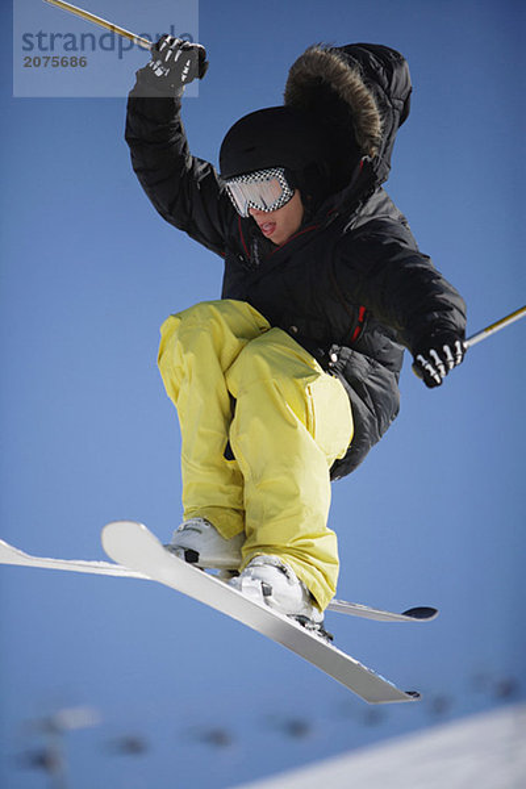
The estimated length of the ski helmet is 0.27 meters.
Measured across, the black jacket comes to 0.69 meters.
